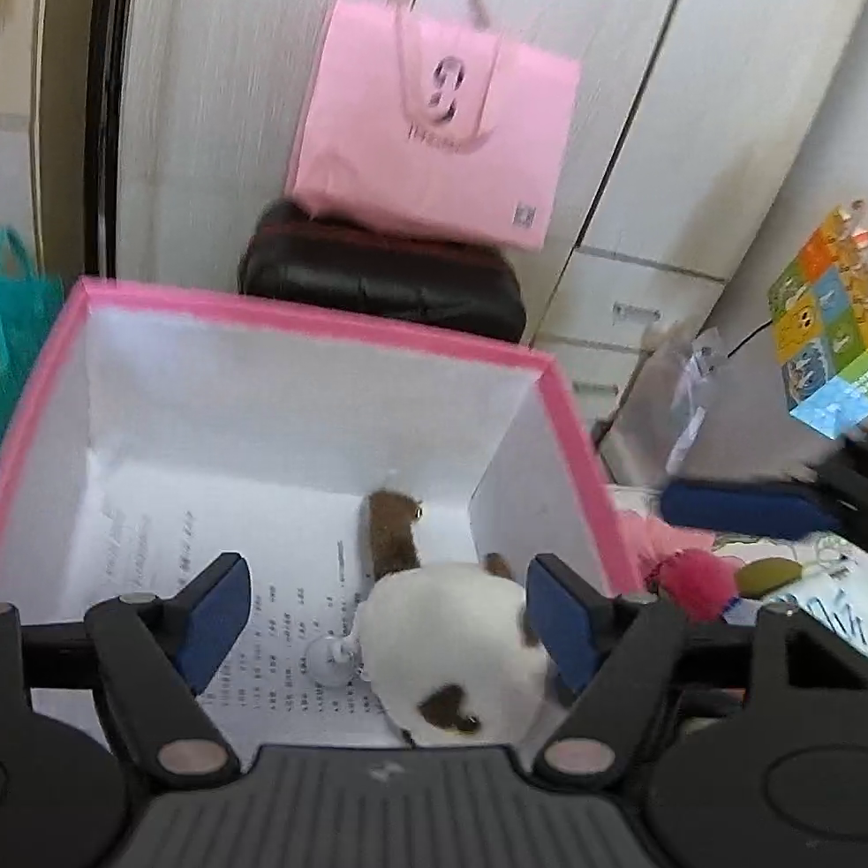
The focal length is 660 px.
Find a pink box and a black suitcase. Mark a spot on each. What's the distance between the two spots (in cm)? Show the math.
Pink box: at (286, 320), depth ≈ 25.9 cm
Black suitcase: at (384, 277), depth ≈ 76.4 cm
Offset across the image ≈ 12.8 cm
Depth offset = 76.4 − 25.9 = 50.5 cm
Distance = √(offset across the image² + depth offset²) = √(12.8² + 50.5²) = 52.1 cm
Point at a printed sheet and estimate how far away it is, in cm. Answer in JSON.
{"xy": [287, 663], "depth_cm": 26.0}
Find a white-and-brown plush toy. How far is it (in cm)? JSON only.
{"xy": [455, 663], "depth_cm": 21.2}
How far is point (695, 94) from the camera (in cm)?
82.0
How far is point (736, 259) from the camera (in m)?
1.047
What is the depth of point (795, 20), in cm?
72.3
